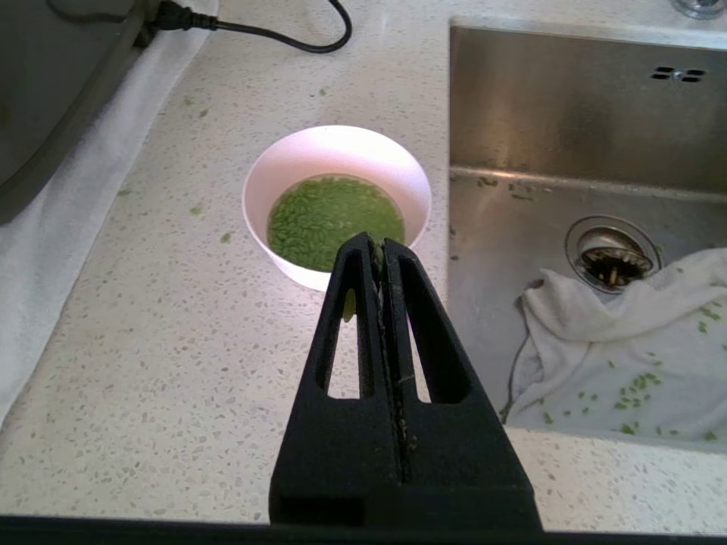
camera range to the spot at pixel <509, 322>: 0.57 metres.
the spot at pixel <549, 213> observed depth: 0.67 metres.
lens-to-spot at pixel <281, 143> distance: 0.35 metres.
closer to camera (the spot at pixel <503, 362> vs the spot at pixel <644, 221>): The spot at pixel <503, 362>.
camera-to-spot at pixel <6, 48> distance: 0.26 metres.
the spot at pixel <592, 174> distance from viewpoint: 0.69 metres.
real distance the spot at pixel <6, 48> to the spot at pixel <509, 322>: 0.51 metres.
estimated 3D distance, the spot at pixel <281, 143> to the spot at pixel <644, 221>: 0.54 metres.
